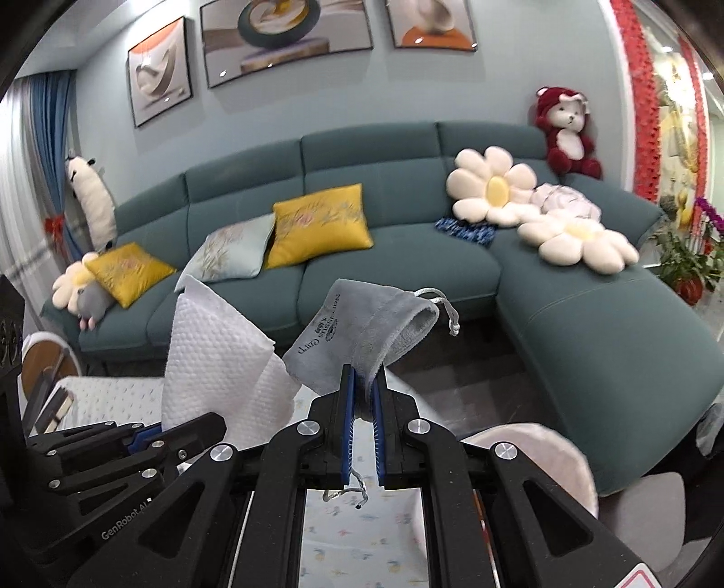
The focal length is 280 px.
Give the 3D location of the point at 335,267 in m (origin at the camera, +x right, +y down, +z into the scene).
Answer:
(-0.100, -0.131, 0.980)

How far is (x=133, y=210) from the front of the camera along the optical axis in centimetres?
128.3

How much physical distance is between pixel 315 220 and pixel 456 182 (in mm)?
694

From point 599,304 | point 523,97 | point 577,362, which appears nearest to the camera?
point 577,362

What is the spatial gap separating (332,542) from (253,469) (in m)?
0.335

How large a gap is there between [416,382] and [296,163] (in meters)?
1.186

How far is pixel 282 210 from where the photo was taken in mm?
1228

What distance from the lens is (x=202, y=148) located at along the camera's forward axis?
1.263 metres

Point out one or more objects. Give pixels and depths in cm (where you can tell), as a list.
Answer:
- soft grey drawstring pouch [357, 334]
- teal sofa [407, 253]: 97.7 cm

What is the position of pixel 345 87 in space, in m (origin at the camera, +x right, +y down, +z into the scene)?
(-0.101, -1.168, 1.175)

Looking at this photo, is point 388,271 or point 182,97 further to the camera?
point 182,97

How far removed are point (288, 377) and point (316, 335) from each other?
3.2cm

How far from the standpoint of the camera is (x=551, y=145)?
46.71 inches

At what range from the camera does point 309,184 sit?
4.257 ft

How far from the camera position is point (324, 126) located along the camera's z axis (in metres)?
1.286

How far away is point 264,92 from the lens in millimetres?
1147

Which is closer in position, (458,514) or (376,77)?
(458,514)

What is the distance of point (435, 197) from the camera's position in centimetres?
126.4
